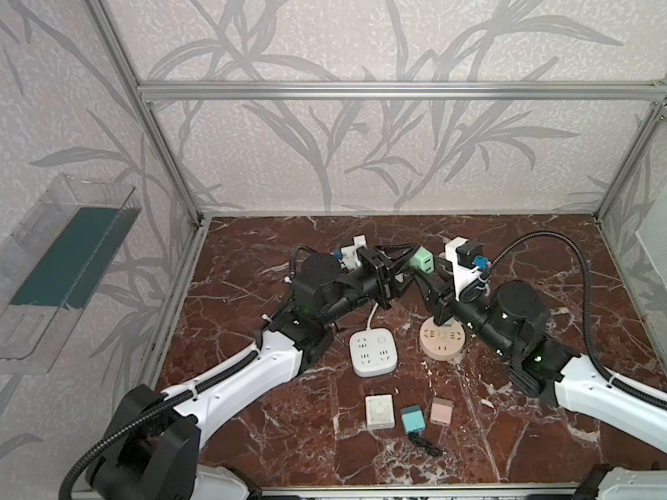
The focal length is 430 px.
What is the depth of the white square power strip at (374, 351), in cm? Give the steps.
Real span ≈ 10.4 cm
Opposite edges: (369, 328), (378, 374)
Span in pixels = √((378 - 369)² + (374 - 328)²) = 47 px
Distance from the camera = focal length × real span / span in pixels = 430 × 10.4 / 47 = 95.1 cm
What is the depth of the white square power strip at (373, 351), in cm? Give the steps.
Real span ≈ 10.0 cm
Opposite edges: (350, 355), (396, 347)
Span in pixels = √((396 - 350)² + (355 - 347)²) = 47 px
Distance from the camera = focal length × real span / span in pixels = 430 × 10.0 / 47 = 91.5 cm
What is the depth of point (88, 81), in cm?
83.5
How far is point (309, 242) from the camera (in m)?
1.179
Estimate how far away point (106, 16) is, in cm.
83.5
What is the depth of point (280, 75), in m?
0.961
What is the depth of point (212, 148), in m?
1.102
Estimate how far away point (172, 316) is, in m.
1.051
